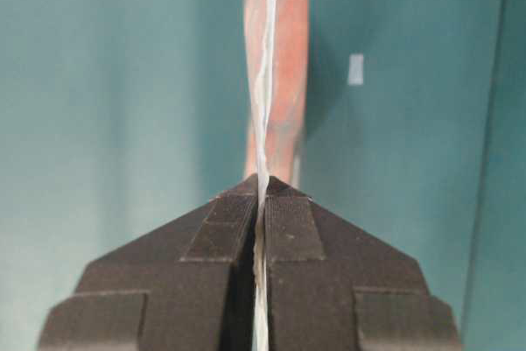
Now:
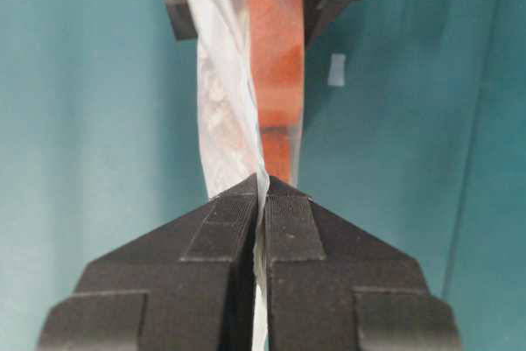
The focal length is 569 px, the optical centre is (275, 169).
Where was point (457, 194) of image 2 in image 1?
[477, 193]
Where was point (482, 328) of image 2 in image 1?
[507, 331]
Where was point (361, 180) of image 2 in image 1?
[381, 179]
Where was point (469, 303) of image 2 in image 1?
[493, 304]
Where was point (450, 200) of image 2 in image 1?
[470, 200]
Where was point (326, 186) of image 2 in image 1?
[347, 184]
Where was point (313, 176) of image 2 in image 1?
[334, 174]
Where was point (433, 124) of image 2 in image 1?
[452, 123]
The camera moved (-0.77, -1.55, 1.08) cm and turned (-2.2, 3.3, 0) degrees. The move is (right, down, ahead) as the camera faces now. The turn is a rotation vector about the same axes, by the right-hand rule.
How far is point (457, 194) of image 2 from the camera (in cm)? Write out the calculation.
Match in image 1: (477, 193)
Lens distortion: small
Corrected for the turn = (477, 193) rotated by (2.2, -3.3, 0) degrees = (441, 171)
Shift in y = 171 - 194 = -23 px
Pixels from centre = 171 - 169 = 2 px
Depth = (focal length * move down - pixels from centre * move ahead) / shift = (569 * (-1.55) - 2 * 1.08) / (-23) = (-881.95 - 2.16) / (-23) = -884.11 / (-23) = 38.4 cm
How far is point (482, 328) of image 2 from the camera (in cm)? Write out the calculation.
Match in image 1: (507, 331)
Lens distortion: small
Corrected for the turn = (507, 331) rotated by (2.2, -3.3, 0) degrees = (468, 304)
Shift in y = 304 - 328 = -24 px
Pixels from centre = 304 - 169 = 135 px
Depth = (focal length * move down - pixels from centre * move ahead) / shift = (569 * (-1.55) - 135 * 1.08) / (-24) = (-881.95 - 145.8) / (-24) = -1027.75 / (-24) = 42.8 cm
